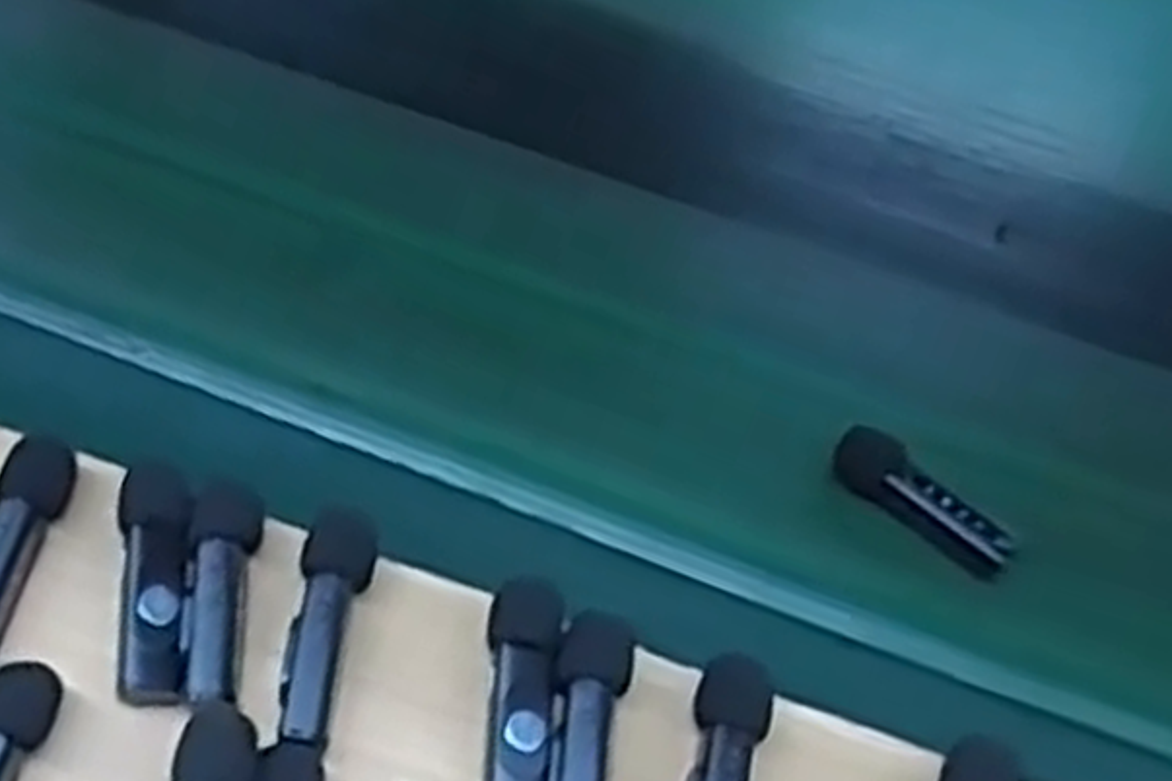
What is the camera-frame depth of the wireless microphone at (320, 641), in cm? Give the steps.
Edges: (352, 511), (288, 742)
Actual span across the line of sight ≈ 6.2 cm
Span in the image = √((352 − 288)² + (742 − 511)²) = 240 px
Focal length ≈ 1540 px
Distance from the camera = focal length × actual span ÷ span in the image = 1540 × 6.2 ÷ 240 = 39.8 cm
